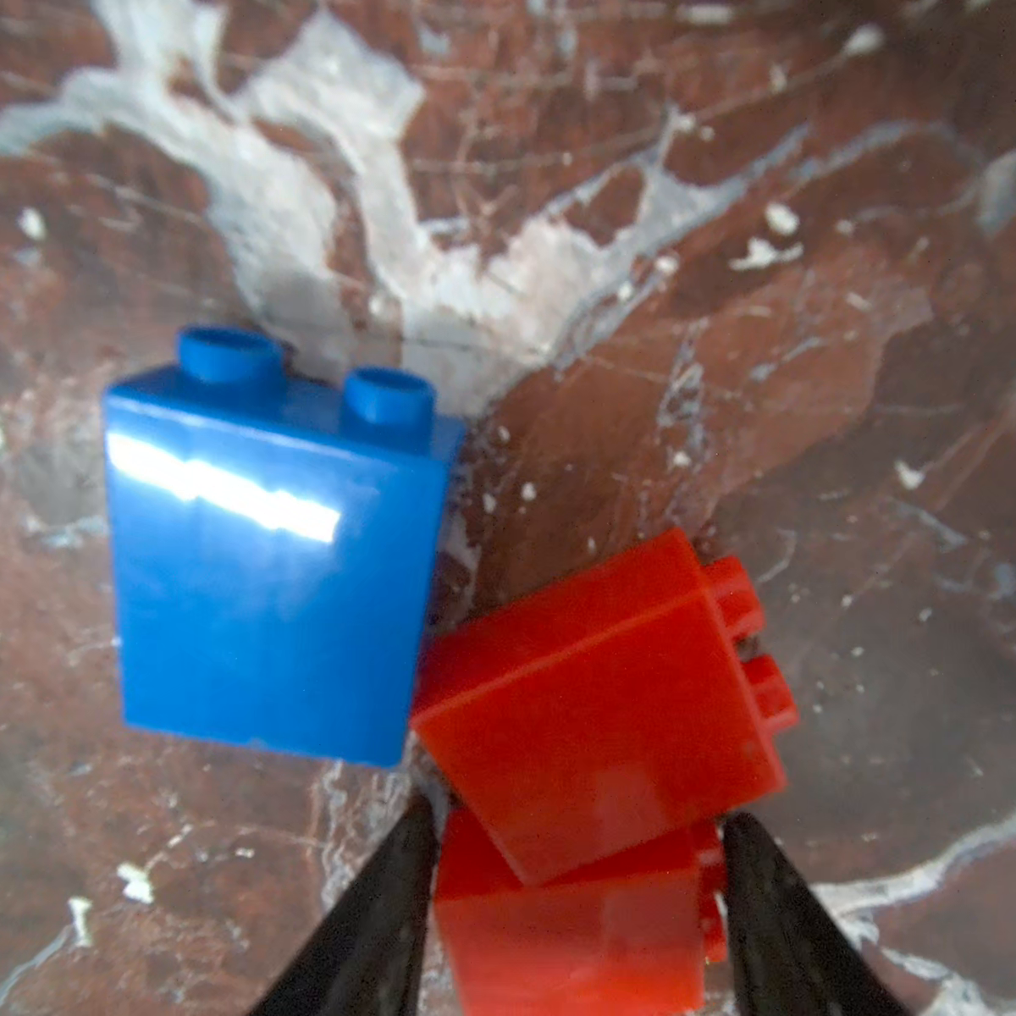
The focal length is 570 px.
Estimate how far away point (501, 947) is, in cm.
8.3
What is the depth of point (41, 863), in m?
0.095
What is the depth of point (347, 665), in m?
0.064
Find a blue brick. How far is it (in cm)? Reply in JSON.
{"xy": [278, 481], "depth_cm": 5.5}
